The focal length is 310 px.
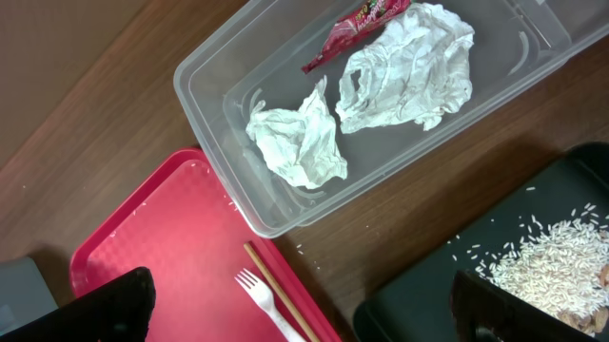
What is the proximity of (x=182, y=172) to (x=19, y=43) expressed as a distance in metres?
0.26

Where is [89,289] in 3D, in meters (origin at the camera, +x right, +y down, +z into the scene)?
(-0.310, 0.175, 0.447)

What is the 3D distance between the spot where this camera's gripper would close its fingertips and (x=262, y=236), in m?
0.17

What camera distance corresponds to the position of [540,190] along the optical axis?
11.15 inches

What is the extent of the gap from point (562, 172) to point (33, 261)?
0.71 m

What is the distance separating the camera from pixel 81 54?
0.44 m

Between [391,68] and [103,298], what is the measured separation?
308 mm

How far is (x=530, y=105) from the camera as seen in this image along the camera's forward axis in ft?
0.95

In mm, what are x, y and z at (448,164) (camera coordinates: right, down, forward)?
(147, -5, 309)

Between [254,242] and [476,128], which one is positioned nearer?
[476,128]

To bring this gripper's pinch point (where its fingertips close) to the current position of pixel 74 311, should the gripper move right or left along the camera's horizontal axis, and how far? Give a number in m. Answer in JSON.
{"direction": "left", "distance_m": 0.048}

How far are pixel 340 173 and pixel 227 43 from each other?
0.17 meters

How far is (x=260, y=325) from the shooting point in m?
0.36

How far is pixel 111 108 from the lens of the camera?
1.461 ft

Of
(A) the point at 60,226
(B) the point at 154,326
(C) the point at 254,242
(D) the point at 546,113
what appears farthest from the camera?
(A) the point at 60,226

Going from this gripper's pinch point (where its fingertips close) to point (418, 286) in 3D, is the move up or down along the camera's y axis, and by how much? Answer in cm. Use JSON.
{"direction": "down", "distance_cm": 8.4}

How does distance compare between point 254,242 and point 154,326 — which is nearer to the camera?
point 254,242

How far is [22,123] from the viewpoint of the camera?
1.565 feet

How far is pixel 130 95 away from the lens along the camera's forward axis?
0.43m

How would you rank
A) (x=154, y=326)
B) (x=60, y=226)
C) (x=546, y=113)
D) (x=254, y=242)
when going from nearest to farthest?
(x=546, y=113) → (x=254, y=242) → (x=154, y=326) → (x=60, y=226)

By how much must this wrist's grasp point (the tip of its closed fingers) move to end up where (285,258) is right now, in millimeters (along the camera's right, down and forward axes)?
(-18, 69, 263)

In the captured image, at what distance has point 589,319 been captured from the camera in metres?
0.27

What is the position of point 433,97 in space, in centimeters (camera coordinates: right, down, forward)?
(12.8, -7.0, 29.9)

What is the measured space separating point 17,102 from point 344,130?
47.7 cm

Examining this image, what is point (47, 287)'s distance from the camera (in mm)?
476

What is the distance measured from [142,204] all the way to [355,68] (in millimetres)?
330

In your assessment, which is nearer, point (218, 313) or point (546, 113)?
point (546, 113)
